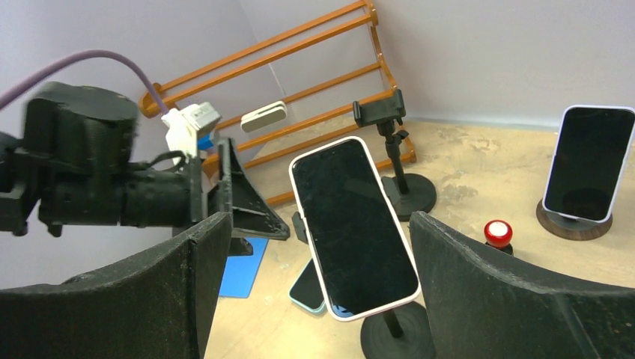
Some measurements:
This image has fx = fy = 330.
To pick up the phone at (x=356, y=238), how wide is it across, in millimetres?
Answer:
I'd estimate 76mm.
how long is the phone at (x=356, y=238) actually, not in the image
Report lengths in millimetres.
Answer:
Somewhere around 149mm.
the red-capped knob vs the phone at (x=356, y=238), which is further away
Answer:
The red-capped knob is further.
